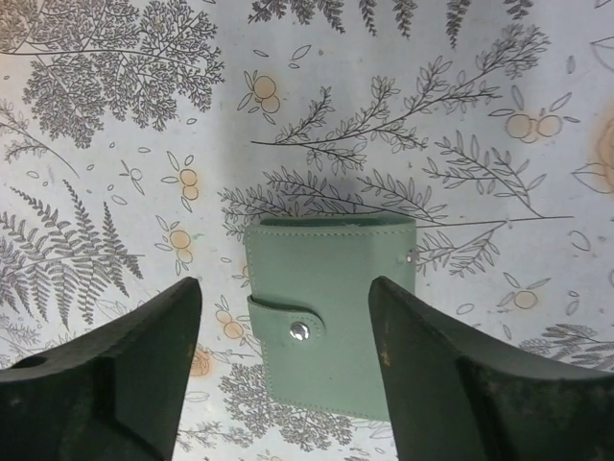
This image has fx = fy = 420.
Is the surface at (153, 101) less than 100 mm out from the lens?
No.
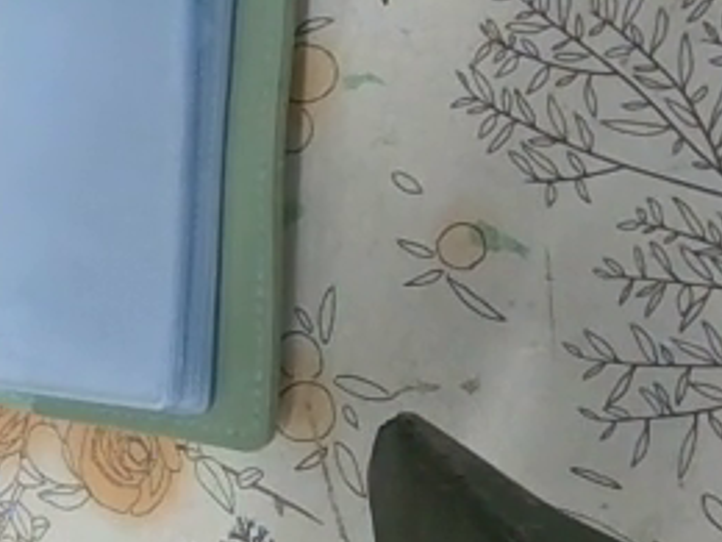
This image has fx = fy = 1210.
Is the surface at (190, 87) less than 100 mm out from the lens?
No.
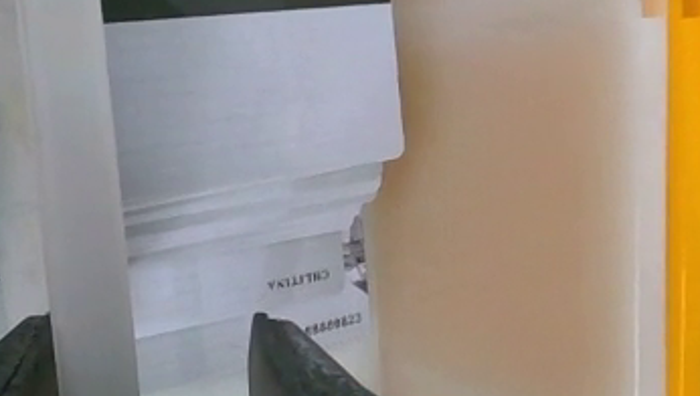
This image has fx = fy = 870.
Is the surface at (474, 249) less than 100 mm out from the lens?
No.
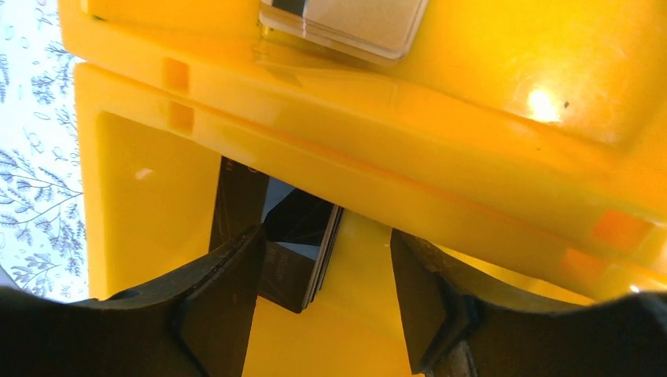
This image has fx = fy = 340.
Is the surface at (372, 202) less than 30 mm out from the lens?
No.
